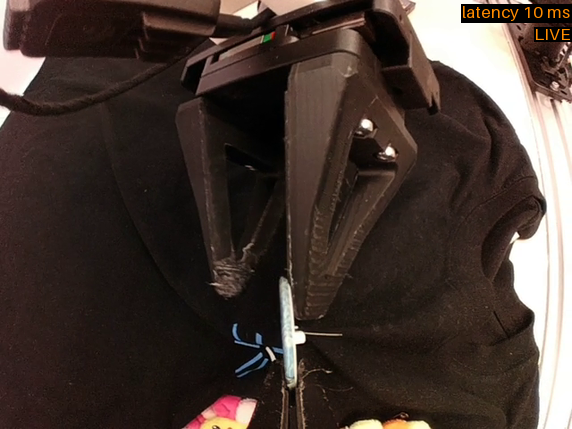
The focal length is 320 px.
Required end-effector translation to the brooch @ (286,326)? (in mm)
left 1, up 21 and forward 1
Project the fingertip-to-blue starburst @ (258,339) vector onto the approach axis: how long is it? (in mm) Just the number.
71
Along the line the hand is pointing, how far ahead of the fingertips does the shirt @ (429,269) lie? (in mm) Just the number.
96
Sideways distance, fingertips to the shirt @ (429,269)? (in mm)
right 95
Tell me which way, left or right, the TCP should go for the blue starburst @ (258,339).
left
